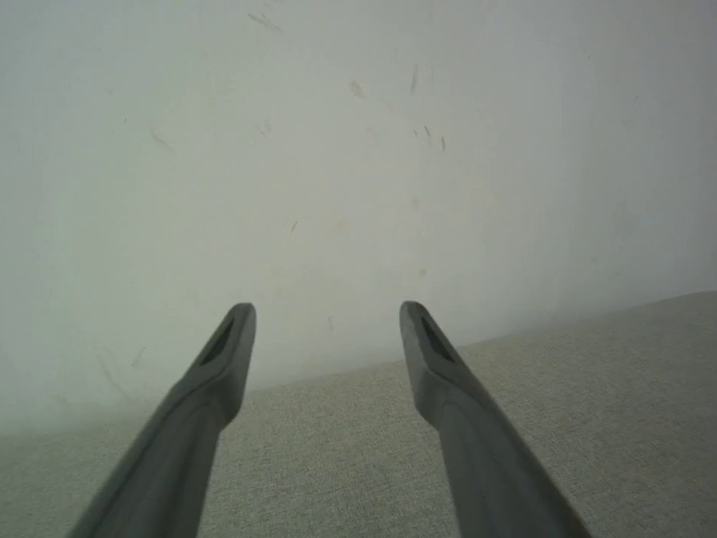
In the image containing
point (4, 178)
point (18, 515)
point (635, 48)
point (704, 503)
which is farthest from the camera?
point (635, 48)

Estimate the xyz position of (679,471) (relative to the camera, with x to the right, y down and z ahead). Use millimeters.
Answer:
(187, 118, 215)

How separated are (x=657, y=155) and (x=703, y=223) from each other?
0.582ft

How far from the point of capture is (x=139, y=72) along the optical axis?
31.4 cm

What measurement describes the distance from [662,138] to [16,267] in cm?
81.8

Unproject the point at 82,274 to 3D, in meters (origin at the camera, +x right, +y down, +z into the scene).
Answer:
(-0.286, 0.006, 0.362)

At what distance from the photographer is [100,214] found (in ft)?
1.14

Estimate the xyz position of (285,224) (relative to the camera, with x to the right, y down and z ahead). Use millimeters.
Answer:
(-81, -50, 404)

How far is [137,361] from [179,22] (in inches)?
14.12

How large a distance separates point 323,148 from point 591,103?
356 mm

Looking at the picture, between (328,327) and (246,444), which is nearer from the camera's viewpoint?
(246,444)

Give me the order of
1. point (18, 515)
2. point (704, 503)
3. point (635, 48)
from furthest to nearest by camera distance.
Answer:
point (635, 48), point (18, 515), point (704, 503)

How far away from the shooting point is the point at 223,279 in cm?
40.7

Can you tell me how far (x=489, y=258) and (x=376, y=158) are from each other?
21.3 cm

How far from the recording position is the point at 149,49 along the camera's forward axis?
1.018ft

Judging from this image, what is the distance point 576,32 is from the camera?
43.0 centimetres

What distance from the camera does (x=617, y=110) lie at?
0.48 m

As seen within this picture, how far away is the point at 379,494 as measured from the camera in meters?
0.23

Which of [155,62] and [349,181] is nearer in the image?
[155,62]

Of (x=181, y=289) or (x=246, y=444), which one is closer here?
(x=246, y=444)

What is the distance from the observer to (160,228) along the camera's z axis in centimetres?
36.7

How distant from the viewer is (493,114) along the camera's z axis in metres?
0.43

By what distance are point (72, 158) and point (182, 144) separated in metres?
0.10
